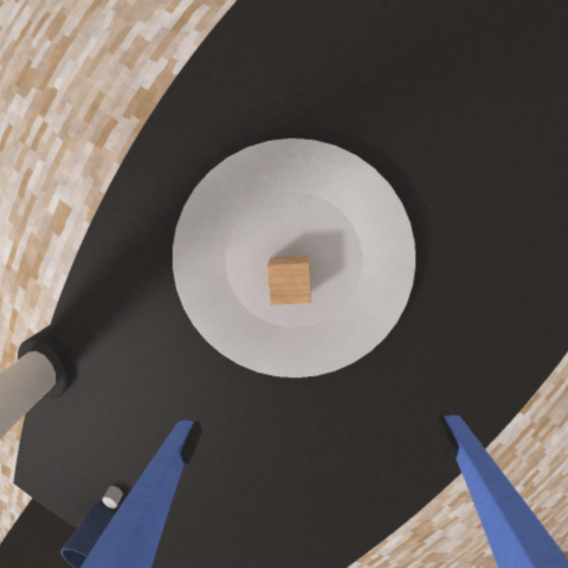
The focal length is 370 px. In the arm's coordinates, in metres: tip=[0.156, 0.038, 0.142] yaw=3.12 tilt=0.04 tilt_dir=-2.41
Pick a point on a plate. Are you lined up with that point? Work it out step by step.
Plate: at (286, 221)
Where the gripper would land: (309, 272)
Error right in the image ≈ -0.022 m
Error up in the image ≈ 0.045 m
Image right, in the arm's axes = (cos(yaw), sin(yaw)) = (cos(3.12), sin(3.12)) = (-1.000, 0.022)
Image up, in the arm's axes = (-sin(yaw), cos(yaw)) = (-0.022, -1.000)
Move = error right * image right + error up * image up = -0.022 * (-1.000, 0.022) + 0.045 * (-0.022, -1.000) = (0.021, -0.045) m
New position = tip + move = (0.156, 0.038) + (0.021, -0.045) = (0.177, -0.007) m
Distance to move = sqrt(0.021^2 + (-0.045)^2) = 0.050 m
Lined up (within 0.02 m)? 0.050 >= 0.02, so no
